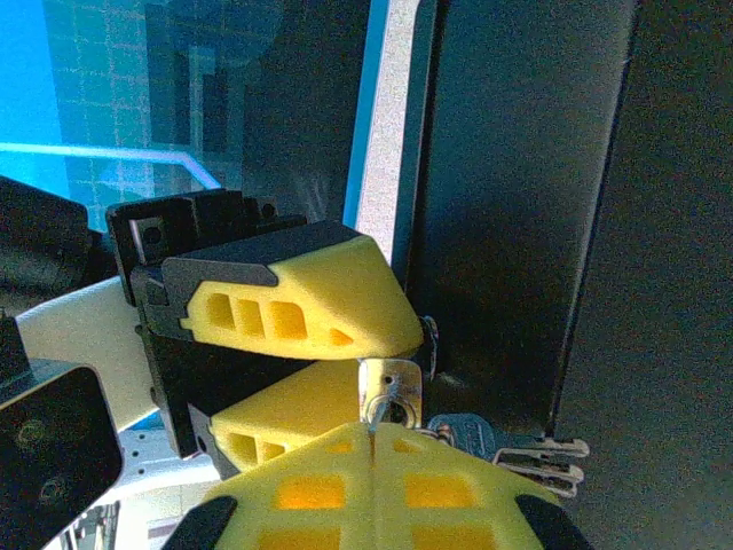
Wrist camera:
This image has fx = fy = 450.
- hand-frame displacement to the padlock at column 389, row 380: Right 0.004 m, then up 0.003 m, then forward 0.018 m.
